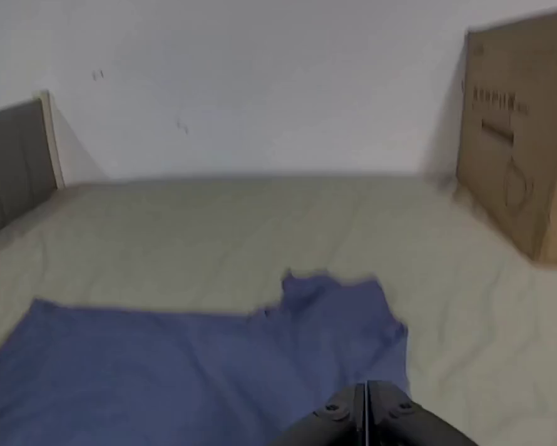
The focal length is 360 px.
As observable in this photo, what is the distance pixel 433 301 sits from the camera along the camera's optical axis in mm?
488

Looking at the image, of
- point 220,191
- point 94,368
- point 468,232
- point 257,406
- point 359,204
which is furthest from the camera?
point 220,191

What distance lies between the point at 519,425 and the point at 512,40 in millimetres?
783

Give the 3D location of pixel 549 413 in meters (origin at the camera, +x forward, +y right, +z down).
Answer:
(0.274, 0.286, 0.217)

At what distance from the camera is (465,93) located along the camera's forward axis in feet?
3.15

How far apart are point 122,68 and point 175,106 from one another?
251 millimetres

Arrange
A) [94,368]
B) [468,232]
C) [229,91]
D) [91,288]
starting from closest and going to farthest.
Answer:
[94,368], [91,288], [468,232], [229,91]

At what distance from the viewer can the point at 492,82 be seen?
0.75m

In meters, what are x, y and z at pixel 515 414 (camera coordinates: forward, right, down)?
(0.288, 0.245, 0.213)

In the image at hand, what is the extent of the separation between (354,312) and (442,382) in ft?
0.52

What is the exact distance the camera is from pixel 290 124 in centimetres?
111.5

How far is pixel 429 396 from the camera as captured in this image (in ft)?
1.11

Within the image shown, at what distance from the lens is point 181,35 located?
3.435ft

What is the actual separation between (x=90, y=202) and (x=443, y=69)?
1170 millimetres

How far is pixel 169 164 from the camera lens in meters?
1.24

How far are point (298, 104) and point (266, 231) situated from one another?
0.52 m

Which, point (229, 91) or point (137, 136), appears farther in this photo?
point (137, 136)

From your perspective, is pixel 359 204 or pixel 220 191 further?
pixel 220 191

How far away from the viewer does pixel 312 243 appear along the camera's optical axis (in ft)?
2.25

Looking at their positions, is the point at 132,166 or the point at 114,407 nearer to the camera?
the point at 114,407

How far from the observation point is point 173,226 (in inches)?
31.97

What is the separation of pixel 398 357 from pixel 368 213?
0.46m

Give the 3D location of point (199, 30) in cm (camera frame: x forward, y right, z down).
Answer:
(103.2, -27.9, -60.1)
